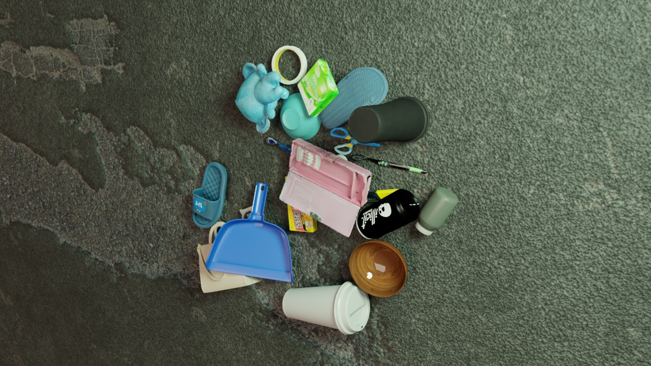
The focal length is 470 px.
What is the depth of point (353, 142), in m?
1.12
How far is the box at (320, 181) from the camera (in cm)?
115.7
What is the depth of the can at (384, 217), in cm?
110.2
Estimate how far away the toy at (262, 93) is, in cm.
117.0
